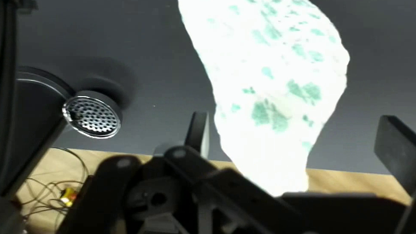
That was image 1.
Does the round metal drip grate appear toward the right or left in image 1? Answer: Left.
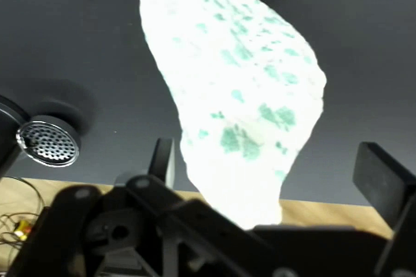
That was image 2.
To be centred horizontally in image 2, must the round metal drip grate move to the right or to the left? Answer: Right.
